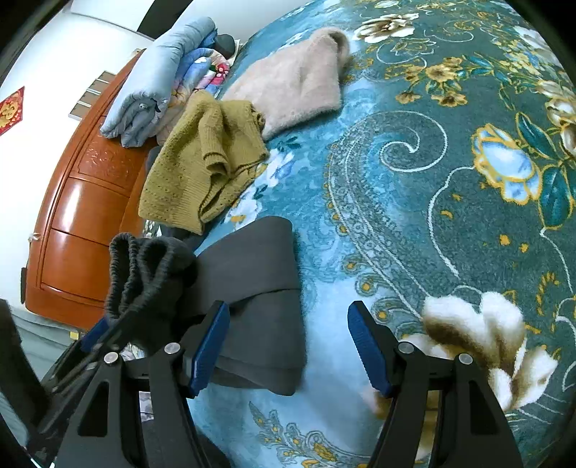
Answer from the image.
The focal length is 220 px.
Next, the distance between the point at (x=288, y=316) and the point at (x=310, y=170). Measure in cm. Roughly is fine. 18 cm
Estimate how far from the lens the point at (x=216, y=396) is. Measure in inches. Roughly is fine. 11 in
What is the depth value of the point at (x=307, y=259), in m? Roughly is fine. 0.24 m
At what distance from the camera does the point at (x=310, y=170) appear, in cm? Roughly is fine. 28 cm
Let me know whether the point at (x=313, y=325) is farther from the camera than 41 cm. no
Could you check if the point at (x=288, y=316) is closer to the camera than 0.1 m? no
